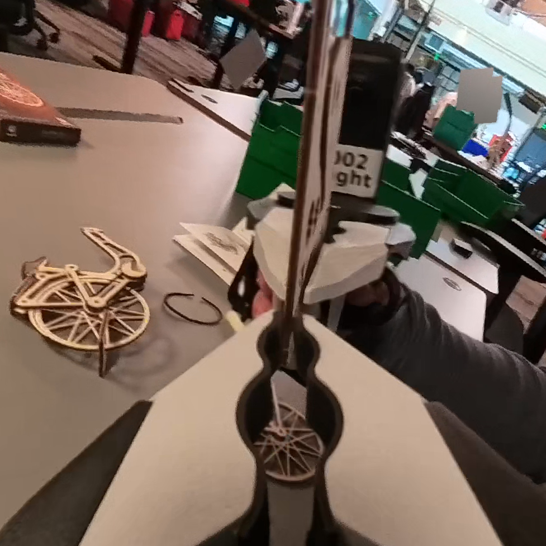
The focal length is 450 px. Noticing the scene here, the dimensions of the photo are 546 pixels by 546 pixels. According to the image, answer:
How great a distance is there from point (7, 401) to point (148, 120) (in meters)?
0.59

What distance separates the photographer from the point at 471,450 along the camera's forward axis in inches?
3.07

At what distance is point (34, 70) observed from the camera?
704mm

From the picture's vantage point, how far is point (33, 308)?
0.921ft

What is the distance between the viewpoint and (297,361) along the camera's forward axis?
128mm

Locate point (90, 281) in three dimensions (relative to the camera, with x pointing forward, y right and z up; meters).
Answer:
(0.314, -0.121, -0.010)

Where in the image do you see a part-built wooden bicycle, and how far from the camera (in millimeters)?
(84, 297), 296 millimeters

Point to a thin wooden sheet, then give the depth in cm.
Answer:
[324,70], 12.3 cm

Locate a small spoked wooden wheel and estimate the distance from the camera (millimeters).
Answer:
[290,450], 276 millimeters

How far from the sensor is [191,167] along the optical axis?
2.149 feet

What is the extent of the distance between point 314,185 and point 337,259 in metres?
0.04

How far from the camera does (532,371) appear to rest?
1.193 feet

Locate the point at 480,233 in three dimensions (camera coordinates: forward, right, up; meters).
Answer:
(1.106, 0.509, 0.084)

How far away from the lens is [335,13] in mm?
124

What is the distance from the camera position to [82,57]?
12.406 ft

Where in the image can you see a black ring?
[191,308]

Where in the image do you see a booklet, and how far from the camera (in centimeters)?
[217,247], 45.2 centimeters
